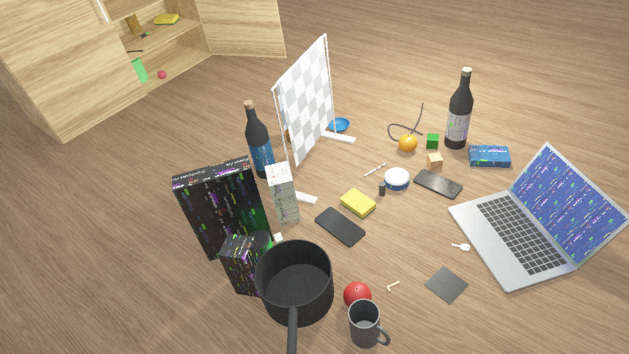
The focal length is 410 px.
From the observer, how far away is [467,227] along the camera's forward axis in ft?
3.908

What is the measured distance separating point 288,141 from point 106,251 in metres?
0.733

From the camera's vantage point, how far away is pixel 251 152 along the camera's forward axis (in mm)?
1381

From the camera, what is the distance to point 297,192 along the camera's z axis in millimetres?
1376

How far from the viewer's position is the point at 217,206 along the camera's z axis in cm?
109.1

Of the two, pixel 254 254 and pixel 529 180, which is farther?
pixel 529 180

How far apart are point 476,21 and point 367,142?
44.12 inches

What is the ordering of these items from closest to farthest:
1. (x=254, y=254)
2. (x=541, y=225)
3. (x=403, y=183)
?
(x=254, y=254) → (x=541, y=225) → (x=403, y=183)

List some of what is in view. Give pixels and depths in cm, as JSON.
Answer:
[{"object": "laptop", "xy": [541, 223], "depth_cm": 116.1}, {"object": "can", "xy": [397, 179], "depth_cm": 133.3}, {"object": "box", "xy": [221, 202], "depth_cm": 108.6}, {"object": "pot", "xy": [295, 285], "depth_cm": 113.2}]

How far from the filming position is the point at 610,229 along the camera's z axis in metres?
0.993

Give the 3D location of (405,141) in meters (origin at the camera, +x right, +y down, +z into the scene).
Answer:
(0.320, -0.124, 1.430)

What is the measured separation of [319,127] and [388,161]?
0.915 ft

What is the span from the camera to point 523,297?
1.032 m

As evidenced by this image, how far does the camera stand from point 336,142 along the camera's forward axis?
1.554 m

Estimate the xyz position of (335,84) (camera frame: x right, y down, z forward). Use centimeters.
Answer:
(9.8, -41.9, 184.5)

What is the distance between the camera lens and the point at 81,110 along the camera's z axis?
1754mm

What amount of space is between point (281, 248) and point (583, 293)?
2.581 ft
